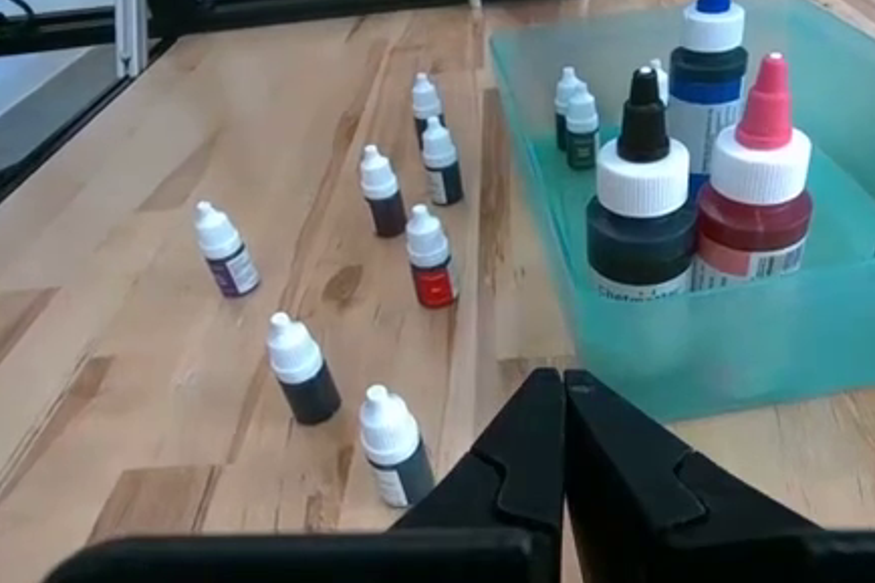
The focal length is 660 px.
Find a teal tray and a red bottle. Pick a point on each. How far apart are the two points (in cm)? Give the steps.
Teal tray: pixel (867, 321), depth: about 20.9 cm
Red bottle: pixel (757, 200), depth: about 19.7 cm
Offset in the image plane: about 5.5 cm
Depth offset = 20.9 - 19.7 = 1.2 cm
Distance = sqrt(offset in the image plane^2 + depth offset^2) = sqrt(5.5^2 + 1.2^2) = 5.6 cm
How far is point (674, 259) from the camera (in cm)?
20.4
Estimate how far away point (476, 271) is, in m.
0.32
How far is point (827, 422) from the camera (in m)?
0.23
